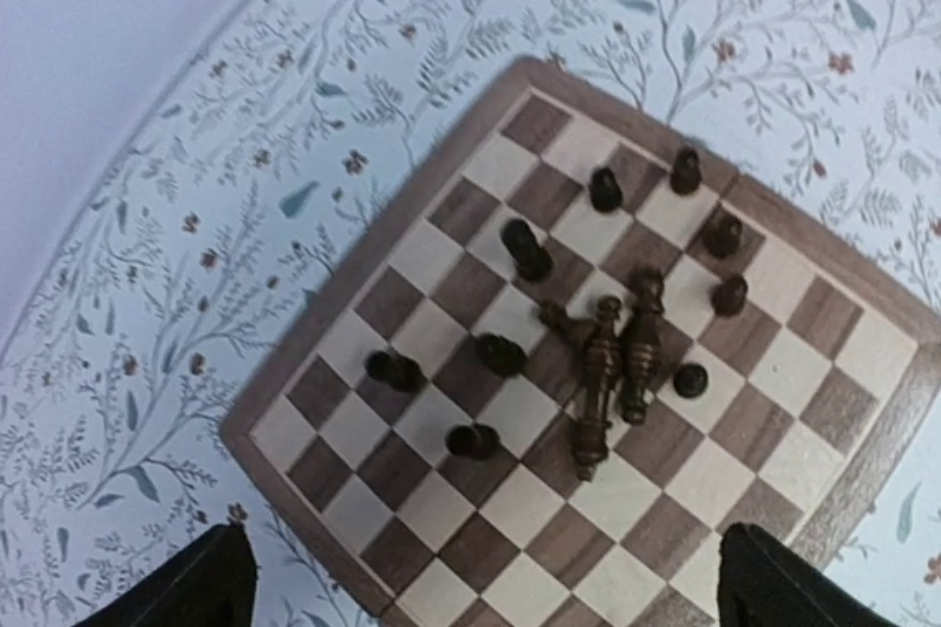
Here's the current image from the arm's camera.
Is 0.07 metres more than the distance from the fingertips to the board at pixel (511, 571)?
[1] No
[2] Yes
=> 1
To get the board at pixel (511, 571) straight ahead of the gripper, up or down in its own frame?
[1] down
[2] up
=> 1
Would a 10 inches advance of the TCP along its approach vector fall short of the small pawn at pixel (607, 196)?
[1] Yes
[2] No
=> 2
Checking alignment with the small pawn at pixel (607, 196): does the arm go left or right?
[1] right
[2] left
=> 1
